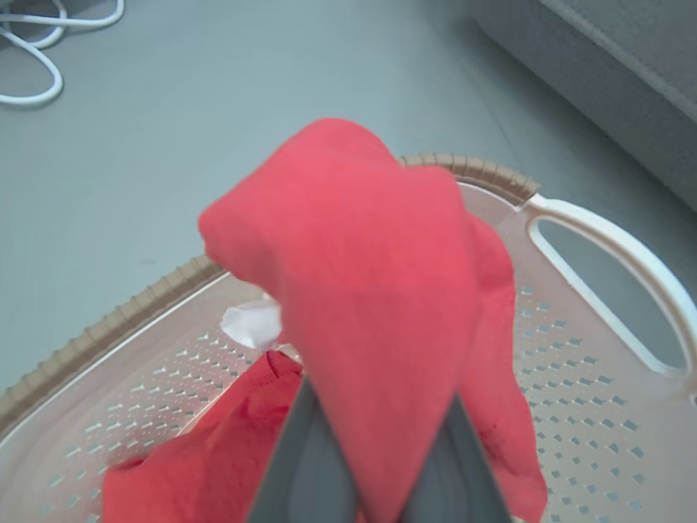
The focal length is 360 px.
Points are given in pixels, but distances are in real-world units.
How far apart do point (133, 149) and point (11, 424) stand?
28.4 cm

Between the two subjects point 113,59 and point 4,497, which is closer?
point 4,497

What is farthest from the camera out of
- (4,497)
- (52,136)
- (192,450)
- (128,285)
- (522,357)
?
(52,136)

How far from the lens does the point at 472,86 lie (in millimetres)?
391

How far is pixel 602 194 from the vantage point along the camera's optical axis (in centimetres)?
34.8

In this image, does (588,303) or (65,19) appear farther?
(65,19)

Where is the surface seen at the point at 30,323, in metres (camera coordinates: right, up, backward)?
(-0.260, -0.051, -0.307)

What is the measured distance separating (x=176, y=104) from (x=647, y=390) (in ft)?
1.48

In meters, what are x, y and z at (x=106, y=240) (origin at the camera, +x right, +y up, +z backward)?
(-0.213, 0.019, -0.330)

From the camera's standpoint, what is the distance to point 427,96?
0.39 meters

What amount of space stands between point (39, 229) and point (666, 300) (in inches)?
17.91

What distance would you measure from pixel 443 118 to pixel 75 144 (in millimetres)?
374

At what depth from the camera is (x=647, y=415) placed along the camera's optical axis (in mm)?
161

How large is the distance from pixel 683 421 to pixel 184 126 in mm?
443

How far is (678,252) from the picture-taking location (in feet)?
1.06

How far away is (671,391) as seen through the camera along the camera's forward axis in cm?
14.7

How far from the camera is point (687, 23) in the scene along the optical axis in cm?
19.7

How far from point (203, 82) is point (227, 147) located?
0.09 metres

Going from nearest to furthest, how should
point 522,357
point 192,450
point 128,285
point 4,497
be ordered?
point 4,497 < point 192,450 < point 522,357 < point 128,285

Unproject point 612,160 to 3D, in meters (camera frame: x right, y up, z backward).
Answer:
(0.294, 0.112, -0.359)

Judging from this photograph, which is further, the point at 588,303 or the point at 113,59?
the point at 113,59

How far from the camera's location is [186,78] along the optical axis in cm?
38.7

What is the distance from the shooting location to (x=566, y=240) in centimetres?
33.0
